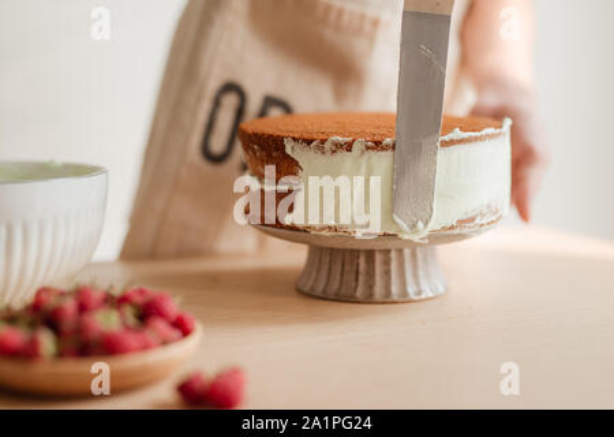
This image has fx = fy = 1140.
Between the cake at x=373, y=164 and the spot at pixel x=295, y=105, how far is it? 24.4 cm
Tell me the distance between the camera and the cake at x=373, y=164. 73.6 cm
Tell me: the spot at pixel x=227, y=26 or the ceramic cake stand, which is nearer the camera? The ceramic cake stand
